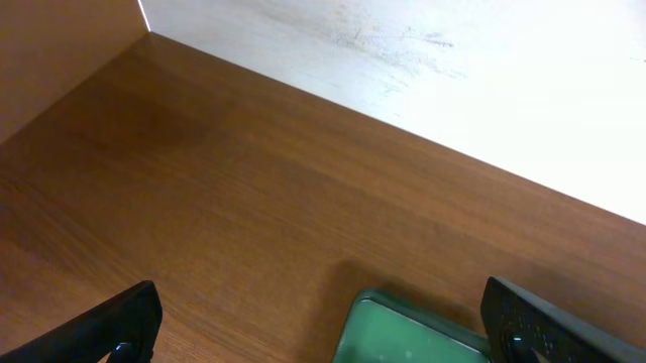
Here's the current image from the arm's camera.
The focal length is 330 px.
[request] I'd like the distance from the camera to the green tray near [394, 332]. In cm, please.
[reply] 39.1 centimeters
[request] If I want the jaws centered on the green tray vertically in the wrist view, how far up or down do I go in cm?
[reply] 26.1 centimeters down
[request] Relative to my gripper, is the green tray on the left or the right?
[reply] Right
